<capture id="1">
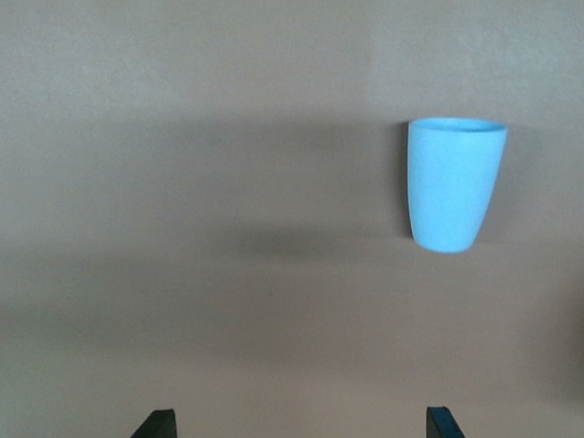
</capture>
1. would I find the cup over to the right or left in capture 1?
right
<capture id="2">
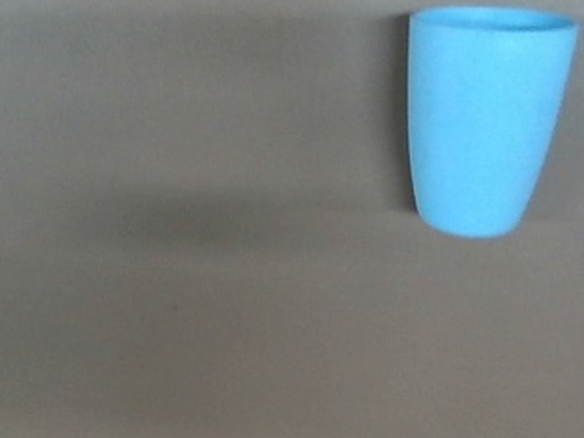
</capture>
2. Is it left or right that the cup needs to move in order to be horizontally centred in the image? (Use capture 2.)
left
